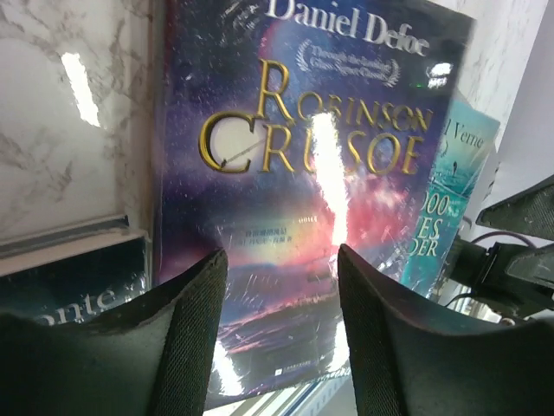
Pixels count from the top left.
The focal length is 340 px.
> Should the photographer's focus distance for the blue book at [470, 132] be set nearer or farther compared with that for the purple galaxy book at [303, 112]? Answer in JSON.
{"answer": "farther"}
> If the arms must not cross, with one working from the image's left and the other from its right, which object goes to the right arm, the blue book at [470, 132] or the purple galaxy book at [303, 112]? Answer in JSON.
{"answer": "the blue book"}
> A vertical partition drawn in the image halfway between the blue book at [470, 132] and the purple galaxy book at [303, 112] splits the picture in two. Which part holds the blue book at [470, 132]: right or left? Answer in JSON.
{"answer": "right"}
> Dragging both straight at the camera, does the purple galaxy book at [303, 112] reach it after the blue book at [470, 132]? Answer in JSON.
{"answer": "no"}
